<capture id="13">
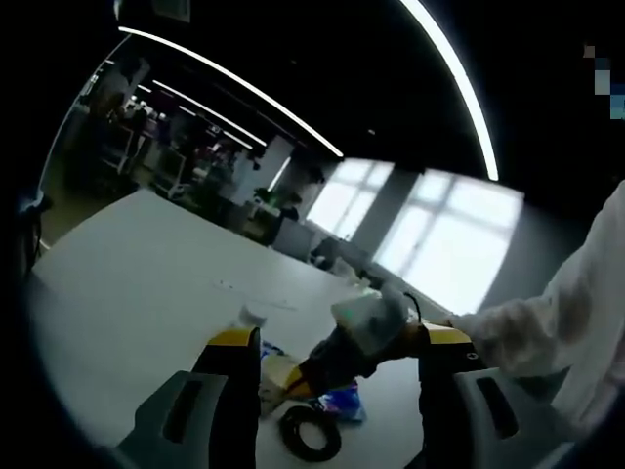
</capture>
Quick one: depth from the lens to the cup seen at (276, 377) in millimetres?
235 millimetres
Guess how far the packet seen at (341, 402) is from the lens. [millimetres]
320 millimetres
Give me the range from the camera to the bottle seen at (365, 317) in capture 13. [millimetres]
206 millimetres
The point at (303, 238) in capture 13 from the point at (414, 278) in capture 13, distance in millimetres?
1536 millimetres
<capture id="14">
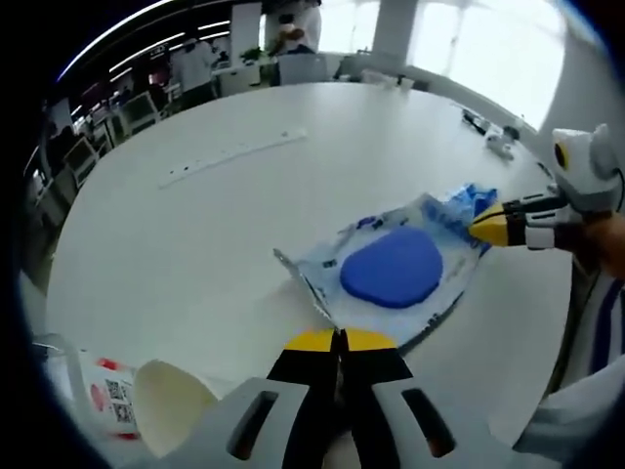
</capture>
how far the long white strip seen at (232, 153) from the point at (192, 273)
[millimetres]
233 millimetres
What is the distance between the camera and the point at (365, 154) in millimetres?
333 millimetres
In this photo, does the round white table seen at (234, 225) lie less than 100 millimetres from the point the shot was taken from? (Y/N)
N
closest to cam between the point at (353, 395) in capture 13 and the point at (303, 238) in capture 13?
the point at (353, 395) in capture 13
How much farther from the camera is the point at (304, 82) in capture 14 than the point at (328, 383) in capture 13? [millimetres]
1210 millimetres
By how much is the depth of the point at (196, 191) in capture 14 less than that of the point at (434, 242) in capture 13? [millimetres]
2320 millimetres
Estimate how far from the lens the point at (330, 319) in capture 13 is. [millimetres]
736 millimetres
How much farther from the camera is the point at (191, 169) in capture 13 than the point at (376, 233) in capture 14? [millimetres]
1974 millimetres
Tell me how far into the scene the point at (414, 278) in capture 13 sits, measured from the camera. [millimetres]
2588 millimetres
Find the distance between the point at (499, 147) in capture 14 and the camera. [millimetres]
499 millimetres
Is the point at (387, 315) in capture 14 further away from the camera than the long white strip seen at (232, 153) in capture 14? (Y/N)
N
